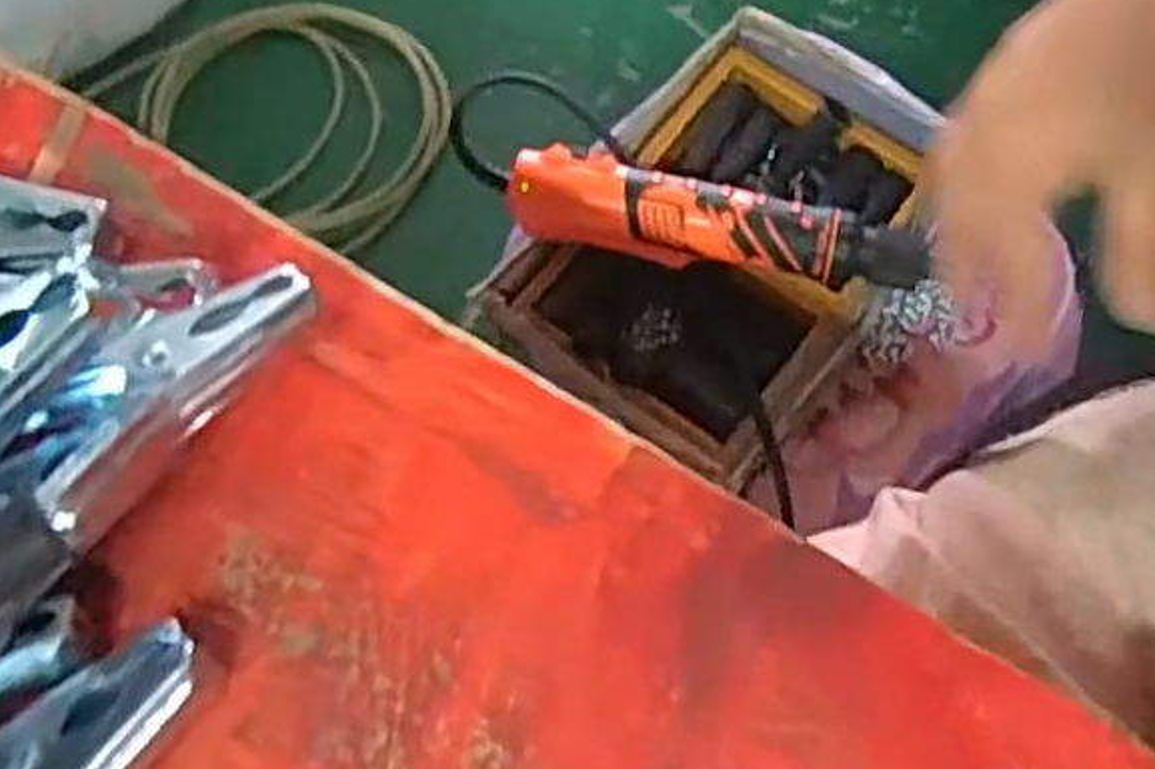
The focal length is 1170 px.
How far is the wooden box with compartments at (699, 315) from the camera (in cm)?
67.2
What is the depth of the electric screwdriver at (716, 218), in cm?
62.5
